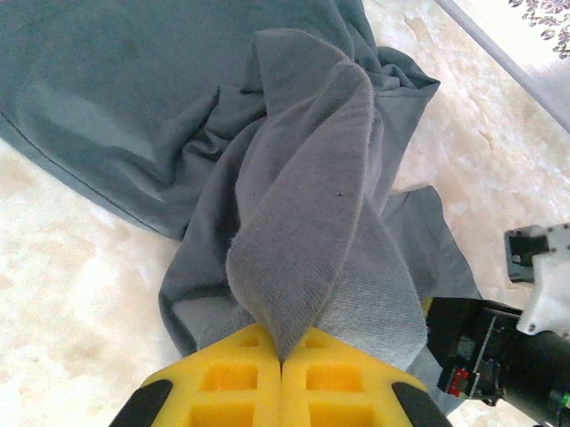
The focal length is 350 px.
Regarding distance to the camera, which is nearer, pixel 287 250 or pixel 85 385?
pixel 287 250

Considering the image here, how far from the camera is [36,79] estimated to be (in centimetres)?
24.2

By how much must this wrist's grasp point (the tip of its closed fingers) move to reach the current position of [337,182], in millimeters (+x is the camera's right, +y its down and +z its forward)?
(15, -44, 3)

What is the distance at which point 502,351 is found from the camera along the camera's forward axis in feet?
0.741

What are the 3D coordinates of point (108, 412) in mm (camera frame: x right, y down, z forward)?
(-114, 131, 231)

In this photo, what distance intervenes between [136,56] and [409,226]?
28.6 centimetres

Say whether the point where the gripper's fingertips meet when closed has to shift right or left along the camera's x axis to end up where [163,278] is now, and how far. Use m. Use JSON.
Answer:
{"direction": "left", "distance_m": 0.086}

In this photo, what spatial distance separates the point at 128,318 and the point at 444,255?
11.70 inches

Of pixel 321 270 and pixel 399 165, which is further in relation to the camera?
pixel 399 165

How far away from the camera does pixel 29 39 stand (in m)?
0.246

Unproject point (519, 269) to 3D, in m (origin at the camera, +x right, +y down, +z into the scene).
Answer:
(0.167, 0.037, 0.241)

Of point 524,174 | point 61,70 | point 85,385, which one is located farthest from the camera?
point 524,174

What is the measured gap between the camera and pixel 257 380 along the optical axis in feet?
0.218

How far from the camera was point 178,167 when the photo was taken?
0.270m

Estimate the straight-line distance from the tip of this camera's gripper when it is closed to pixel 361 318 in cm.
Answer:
2.3

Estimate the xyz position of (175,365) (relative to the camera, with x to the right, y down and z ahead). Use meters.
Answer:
(-0.021, 0.030, 0.070)

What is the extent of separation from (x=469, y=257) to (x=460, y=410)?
15.1cm

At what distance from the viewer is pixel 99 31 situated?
0.875 ft

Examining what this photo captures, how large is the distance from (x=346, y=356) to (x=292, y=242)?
32 millimetres

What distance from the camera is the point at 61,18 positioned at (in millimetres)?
258

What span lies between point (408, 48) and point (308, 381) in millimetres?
418

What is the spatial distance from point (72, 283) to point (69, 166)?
81 millimetres

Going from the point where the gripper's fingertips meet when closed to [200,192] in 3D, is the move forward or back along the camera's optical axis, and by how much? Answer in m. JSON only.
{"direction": "forward", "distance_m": 0.173}

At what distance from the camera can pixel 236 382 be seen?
2.88 inches

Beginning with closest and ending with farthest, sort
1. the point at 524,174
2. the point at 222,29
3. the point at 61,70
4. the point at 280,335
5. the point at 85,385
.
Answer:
1. the point at 280,335
2. the point at 85,385
3. the point at 61,70
4. the point at 222,29
5. the point at 524,174

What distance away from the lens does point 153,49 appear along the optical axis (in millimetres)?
282

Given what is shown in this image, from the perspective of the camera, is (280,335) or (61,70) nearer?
(280,335)
